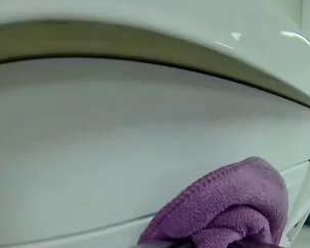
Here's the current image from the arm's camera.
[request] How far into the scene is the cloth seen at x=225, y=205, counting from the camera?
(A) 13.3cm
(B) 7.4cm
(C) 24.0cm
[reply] B
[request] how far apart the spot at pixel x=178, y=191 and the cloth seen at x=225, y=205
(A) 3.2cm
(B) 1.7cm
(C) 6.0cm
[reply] A
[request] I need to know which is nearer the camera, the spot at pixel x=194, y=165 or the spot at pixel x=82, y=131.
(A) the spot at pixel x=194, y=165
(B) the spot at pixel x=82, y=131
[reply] B
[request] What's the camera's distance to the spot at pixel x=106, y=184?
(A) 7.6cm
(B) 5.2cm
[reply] A
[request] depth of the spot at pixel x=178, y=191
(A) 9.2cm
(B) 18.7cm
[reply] A
